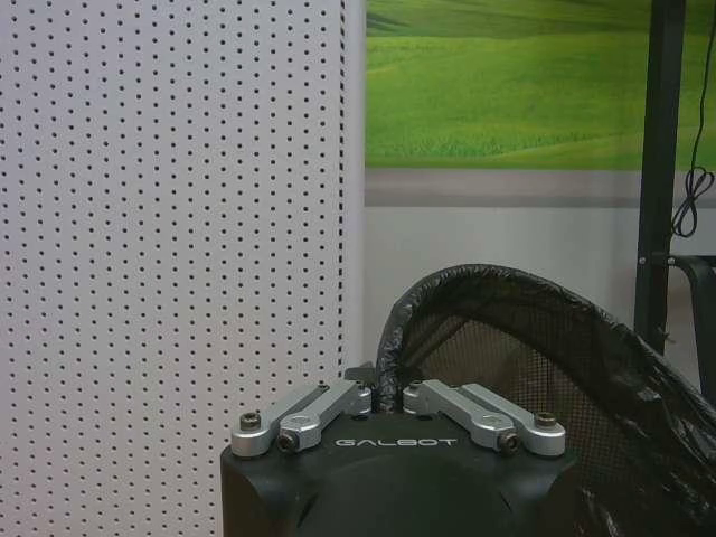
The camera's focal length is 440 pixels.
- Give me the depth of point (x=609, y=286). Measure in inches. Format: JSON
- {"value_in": 39.9}
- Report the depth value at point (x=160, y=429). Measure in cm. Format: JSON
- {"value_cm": 47.0}
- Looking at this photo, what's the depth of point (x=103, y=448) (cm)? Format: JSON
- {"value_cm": 46.9}
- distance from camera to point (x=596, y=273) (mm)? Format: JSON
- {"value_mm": 1010}
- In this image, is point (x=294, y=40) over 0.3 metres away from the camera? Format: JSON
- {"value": true}
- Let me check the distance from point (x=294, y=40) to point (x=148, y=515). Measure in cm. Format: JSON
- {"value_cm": 52.7}
